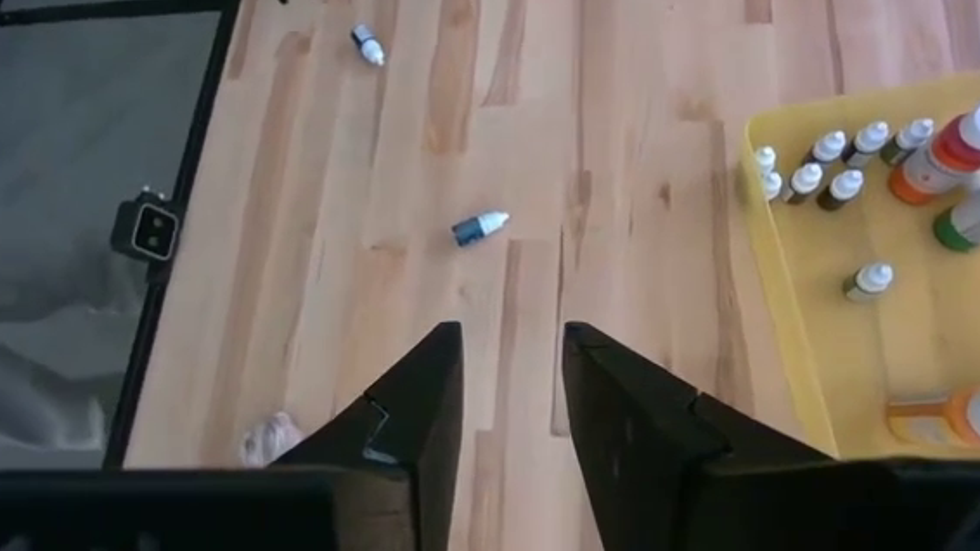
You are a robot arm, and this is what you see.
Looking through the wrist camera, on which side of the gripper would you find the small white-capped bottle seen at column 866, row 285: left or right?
right
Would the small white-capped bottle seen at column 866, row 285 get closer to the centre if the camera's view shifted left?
no
